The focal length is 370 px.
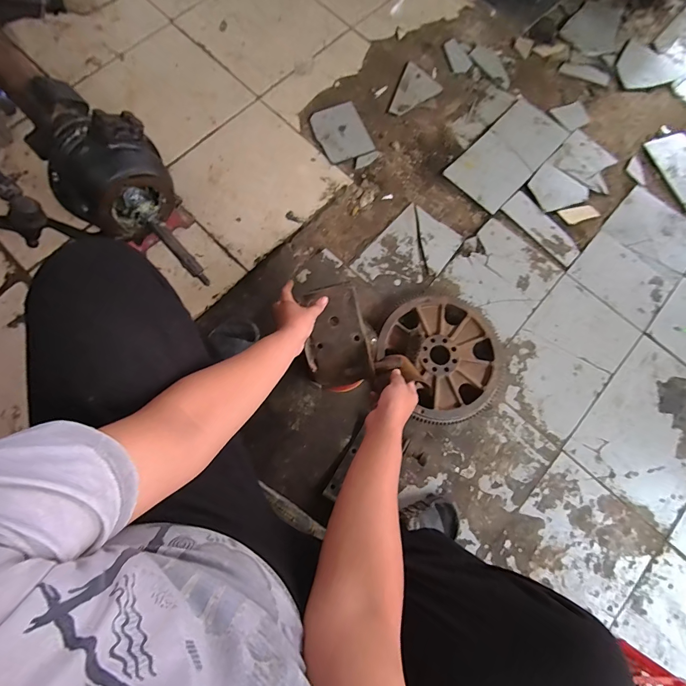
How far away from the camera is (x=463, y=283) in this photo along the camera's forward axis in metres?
0.968

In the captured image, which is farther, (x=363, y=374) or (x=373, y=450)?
(x=363, y=374)

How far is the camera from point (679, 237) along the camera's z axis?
39.16 inches

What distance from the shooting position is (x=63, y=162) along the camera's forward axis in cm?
59.3

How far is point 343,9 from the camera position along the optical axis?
3.547ft

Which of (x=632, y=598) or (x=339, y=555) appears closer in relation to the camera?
(x=339, y=555)

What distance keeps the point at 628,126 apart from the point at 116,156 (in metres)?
1.319

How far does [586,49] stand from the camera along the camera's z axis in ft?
3.587

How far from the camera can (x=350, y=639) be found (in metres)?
0.355

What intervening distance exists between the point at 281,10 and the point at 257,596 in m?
1.413

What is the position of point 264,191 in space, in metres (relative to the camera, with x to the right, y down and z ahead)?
(-0.212, -0.408, 0.997)

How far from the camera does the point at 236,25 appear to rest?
3.457ft

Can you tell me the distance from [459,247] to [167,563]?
3.032 ft

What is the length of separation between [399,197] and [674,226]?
75.3 cm

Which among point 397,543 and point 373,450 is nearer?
point 397,543

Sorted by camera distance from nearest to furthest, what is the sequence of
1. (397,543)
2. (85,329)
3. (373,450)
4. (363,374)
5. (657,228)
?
(85,329) < (397,543) < (373,450) < (363,374) < (657,228)

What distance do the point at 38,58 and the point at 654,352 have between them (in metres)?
1.794

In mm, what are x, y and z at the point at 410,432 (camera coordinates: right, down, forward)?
(162, 212, 879)

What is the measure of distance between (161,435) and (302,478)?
20.20 inches

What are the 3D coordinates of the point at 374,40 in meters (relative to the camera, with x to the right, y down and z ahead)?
(0.091, -0.884, 1.080)

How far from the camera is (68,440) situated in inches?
11.20

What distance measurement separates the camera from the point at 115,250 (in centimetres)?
41.2

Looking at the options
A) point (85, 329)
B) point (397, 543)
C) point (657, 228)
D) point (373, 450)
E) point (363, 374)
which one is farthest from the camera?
point (657, 228)
